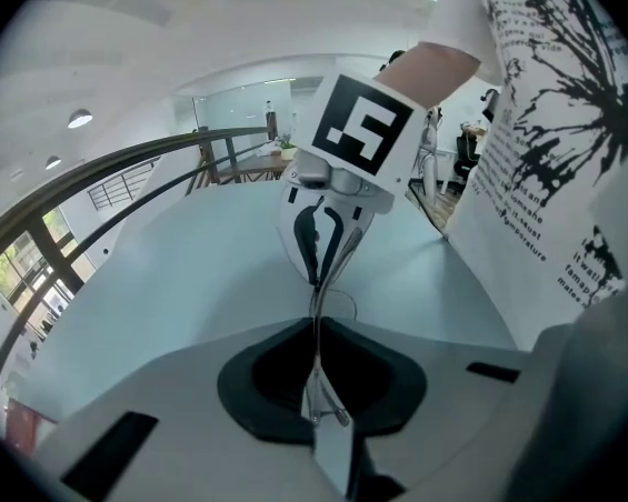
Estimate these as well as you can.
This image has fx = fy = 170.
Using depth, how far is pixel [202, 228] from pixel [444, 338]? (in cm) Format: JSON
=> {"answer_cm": 49.2}
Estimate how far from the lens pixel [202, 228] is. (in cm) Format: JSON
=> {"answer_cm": 36.6}
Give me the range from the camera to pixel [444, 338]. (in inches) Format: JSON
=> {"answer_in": 5.6}
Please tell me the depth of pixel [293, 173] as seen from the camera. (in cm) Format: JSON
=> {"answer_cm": 14.4}
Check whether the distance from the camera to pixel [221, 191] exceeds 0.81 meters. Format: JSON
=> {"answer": false}
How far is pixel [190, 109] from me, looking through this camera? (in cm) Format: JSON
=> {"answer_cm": 287.7}
